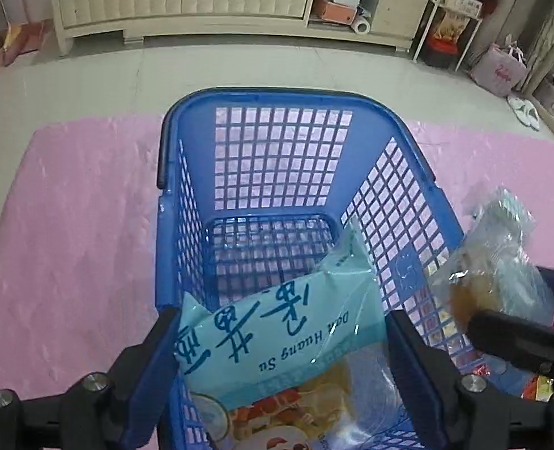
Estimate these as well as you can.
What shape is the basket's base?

Roughly rectangular

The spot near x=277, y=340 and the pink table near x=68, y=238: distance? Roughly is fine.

The distance separating the spot near x=277, y=340 and the pink table near x=68, y=238 is roughly 27 cm.

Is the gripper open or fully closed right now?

The gripper is partly open, with its jaws on either side of a package.

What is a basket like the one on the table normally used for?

Holding or carrying items

